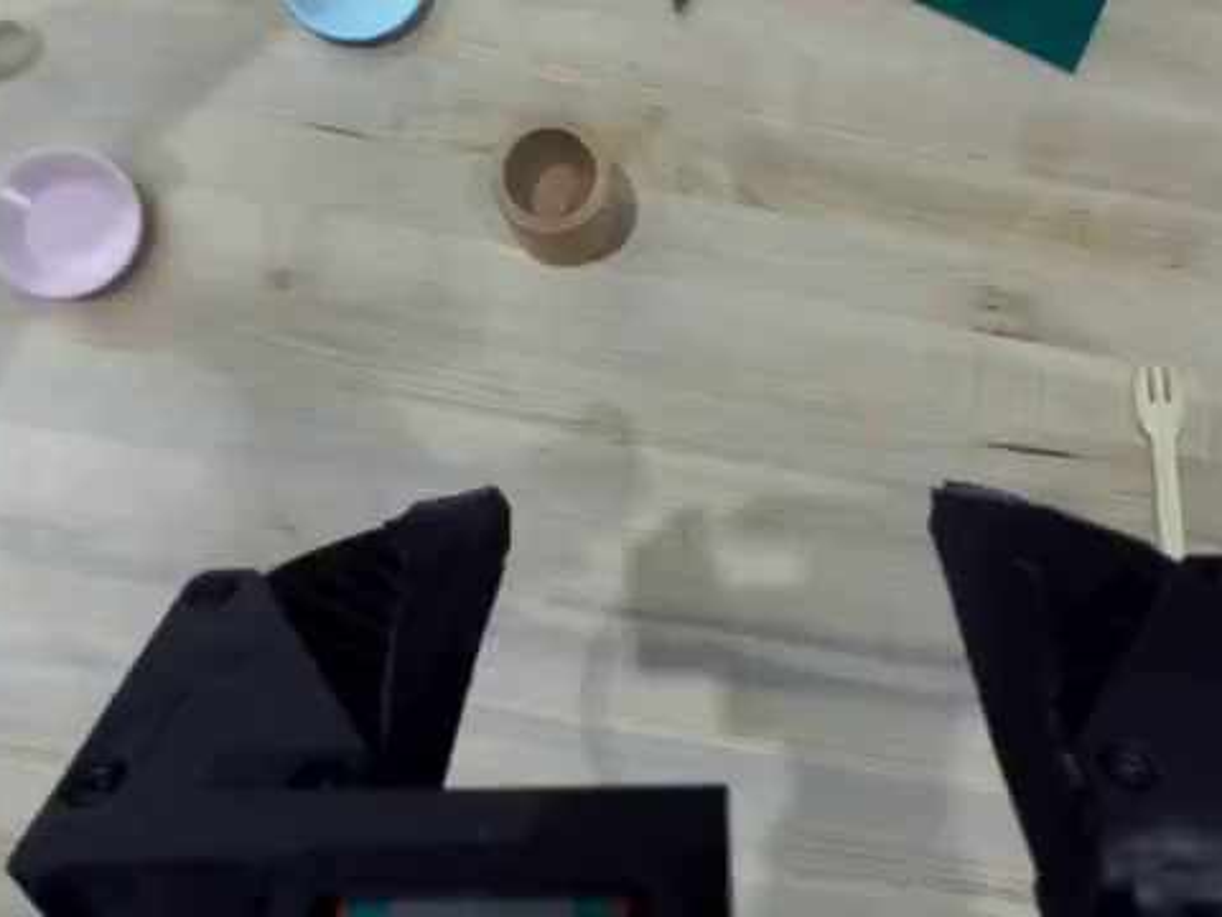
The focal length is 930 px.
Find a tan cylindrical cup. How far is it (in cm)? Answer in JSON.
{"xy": [563, 192], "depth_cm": 46.8}
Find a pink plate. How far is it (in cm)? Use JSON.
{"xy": [67, 205], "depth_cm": 47.8}
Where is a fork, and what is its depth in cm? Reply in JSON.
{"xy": [1157, 390], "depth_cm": 49.7}
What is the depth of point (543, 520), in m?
0.480
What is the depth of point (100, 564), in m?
0.467
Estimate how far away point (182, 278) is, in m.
0.482
